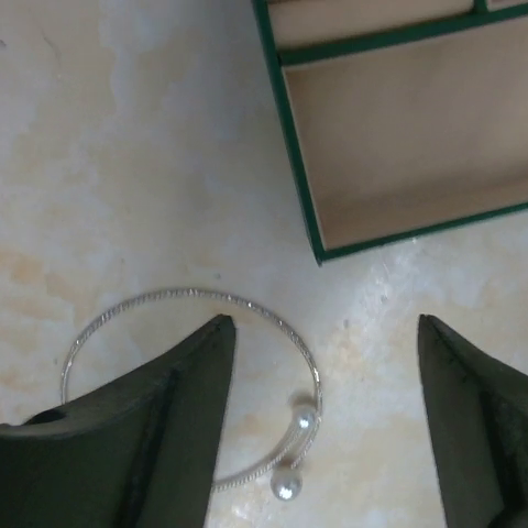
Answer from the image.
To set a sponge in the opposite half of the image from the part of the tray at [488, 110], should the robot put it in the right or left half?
Left
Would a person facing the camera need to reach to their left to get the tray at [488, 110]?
Yes
